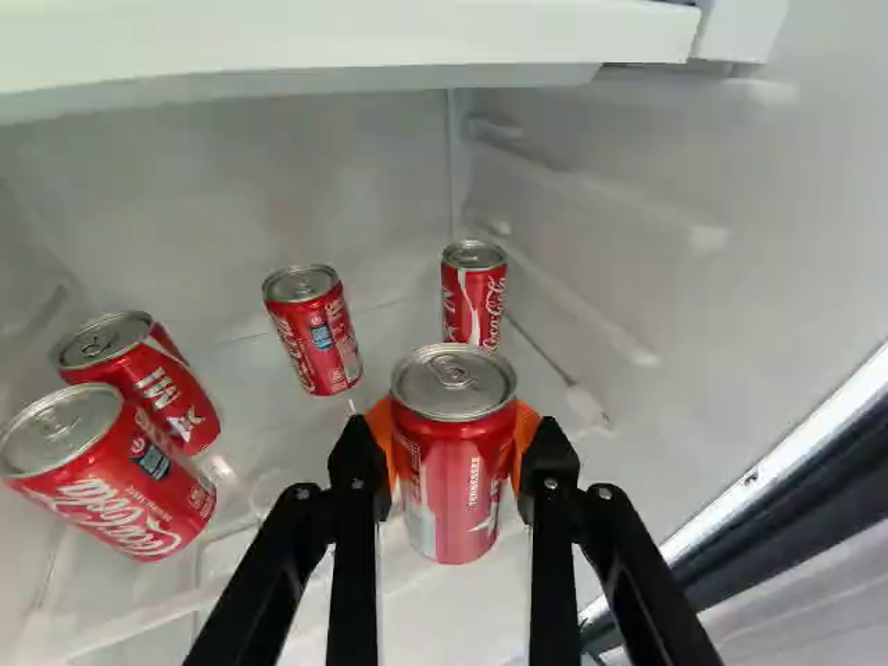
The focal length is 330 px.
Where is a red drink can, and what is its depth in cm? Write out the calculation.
Location: (473, 264)
Edge pixels: (441, 295), (505, 295)
Apparent span = 505 - 441 = 64 px
Real span: about 5.6 cm
Depth = focal length * real span / apparent span = 330 * 5.6 / 64 = 28.9 cm
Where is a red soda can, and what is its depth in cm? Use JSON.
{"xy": [307, 305], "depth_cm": 23.9}
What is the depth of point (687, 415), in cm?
20.9
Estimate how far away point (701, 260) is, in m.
0.174
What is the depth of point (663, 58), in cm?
11.3
